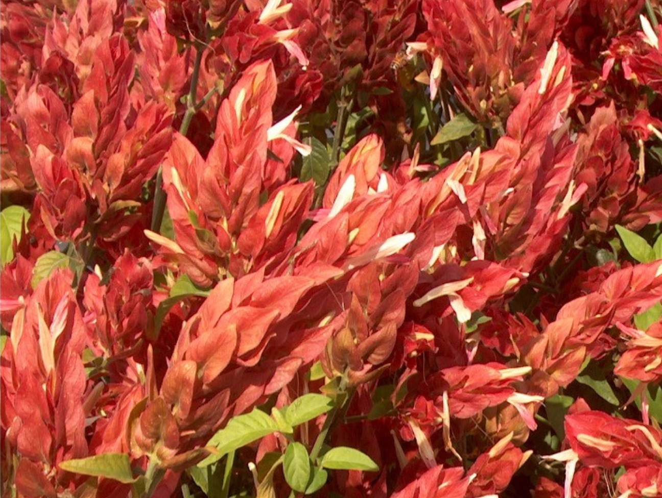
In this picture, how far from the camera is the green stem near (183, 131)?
58.7 centimetres

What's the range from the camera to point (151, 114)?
53.8 centimetres

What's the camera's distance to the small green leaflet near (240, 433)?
42.5 centimetres

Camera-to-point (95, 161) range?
52.9 centimetres

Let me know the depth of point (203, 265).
46.3 centimetres

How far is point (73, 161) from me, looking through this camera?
52.8 centimetres

